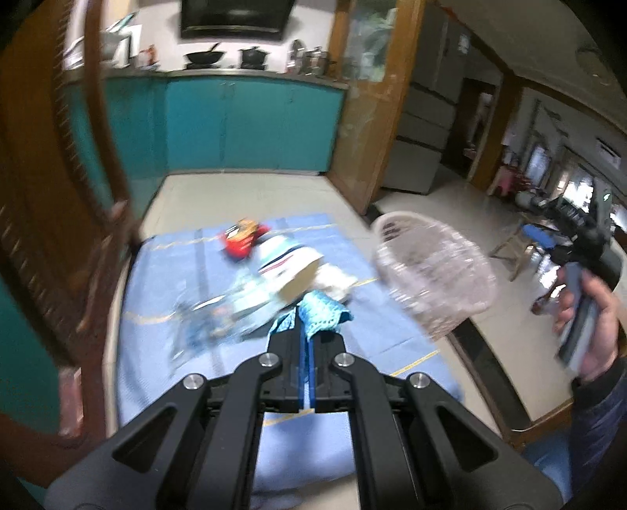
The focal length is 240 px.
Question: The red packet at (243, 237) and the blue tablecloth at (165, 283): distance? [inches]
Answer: Best guess: 5.6 inches.

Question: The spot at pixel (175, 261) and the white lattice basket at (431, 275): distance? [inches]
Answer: Best guess: 21.3 inches.

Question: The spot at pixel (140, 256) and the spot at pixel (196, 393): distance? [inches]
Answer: Best guess: 14.4 inches.

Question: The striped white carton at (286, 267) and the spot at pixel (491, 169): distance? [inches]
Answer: Best guess: 177.2 inches.

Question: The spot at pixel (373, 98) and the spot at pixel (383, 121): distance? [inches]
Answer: Best guess: 8.4 inches.

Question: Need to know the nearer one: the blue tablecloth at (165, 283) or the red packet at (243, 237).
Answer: Closer: the blue tablecloth

